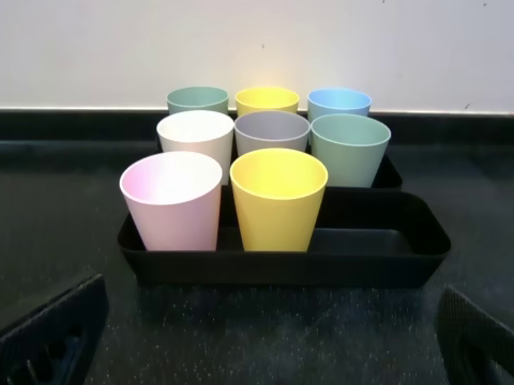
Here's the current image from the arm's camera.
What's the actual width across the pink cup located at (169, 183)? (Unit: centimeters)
6.8
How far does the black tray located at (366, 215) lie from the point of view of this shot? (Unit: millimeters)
327
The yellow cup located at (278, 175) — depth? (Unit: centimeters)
30.4
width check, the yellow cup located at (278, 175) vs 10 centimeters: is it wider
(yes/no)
No
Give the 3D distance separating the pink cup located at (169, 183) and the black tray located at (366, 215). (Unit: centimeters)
18.3
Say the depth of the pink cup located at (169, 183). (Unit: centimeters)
29.4
